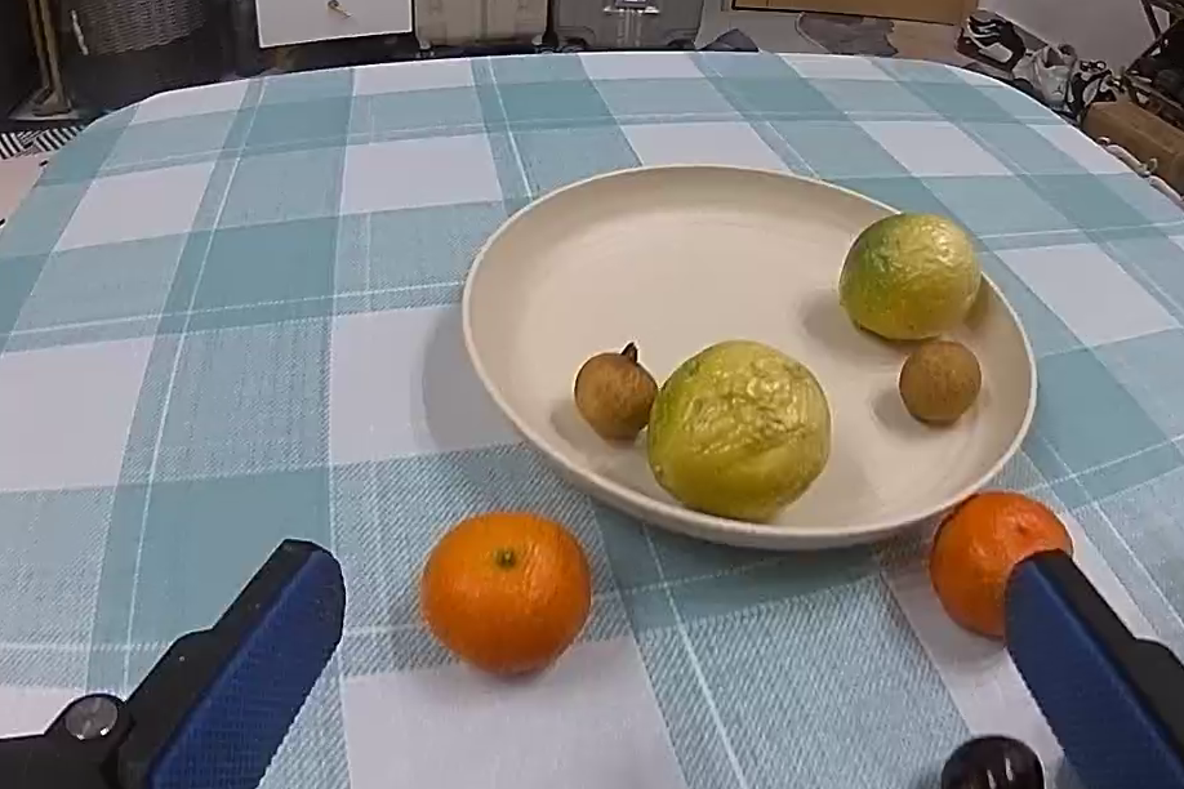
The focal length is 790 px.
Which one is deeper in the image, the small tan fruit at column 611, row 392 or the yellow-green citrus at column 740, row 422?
small tan fruit
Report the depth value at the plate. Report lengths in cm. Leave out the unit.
38.8
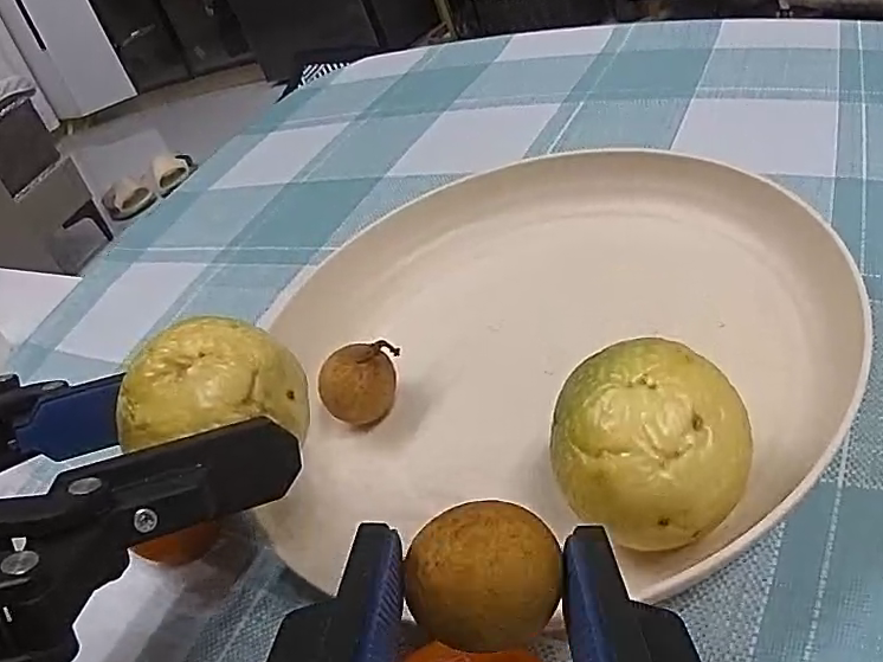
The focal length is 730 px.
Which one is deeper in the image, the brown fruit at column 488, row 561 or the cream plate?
cream plate
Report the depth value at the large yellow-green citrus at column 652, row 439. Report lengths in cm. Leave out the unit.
15.9
